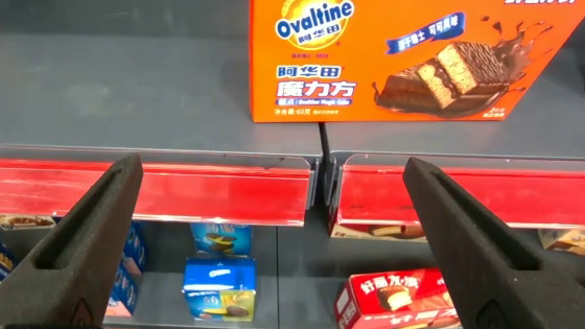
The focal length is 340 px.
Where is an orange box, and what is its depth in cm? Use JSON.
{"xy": [411, 52], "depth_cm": 19.1}
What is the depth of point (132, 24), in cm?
31.0
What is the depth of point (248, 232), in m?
0.58
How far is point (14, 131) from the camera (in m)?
0.23
